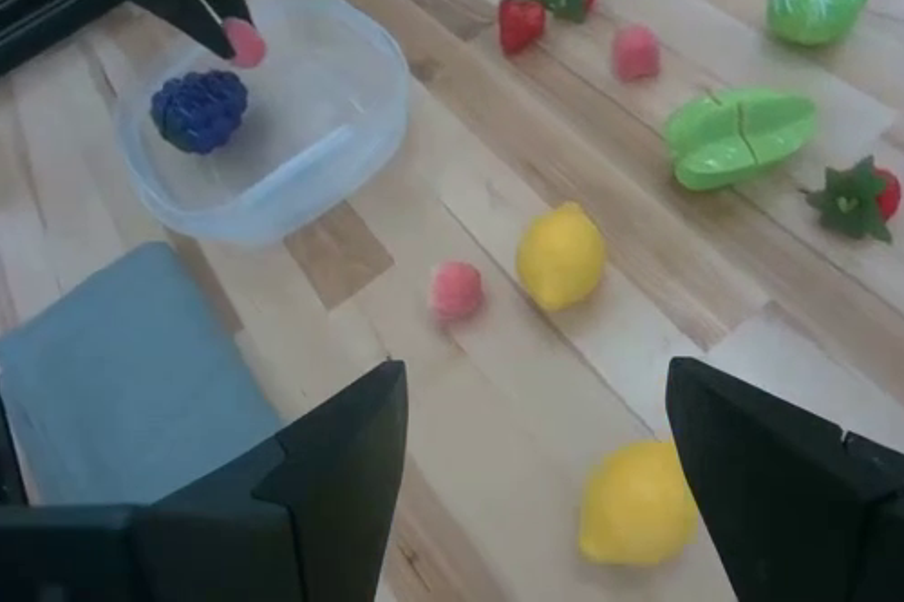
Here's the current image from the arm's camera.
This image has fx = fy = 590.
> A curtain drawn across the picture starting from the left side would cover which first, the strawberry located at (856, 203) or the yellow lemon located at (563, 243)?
The yellow lemon.
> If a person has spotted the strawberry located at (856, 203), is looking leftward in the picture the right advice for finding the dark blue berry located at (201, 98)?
Yes.
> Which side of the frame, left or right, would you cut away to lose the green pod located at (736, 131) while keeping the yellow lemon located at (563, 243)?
Right.
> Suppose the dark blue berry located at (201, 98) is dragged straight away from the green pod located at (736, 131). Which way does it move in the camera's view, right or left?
Left.
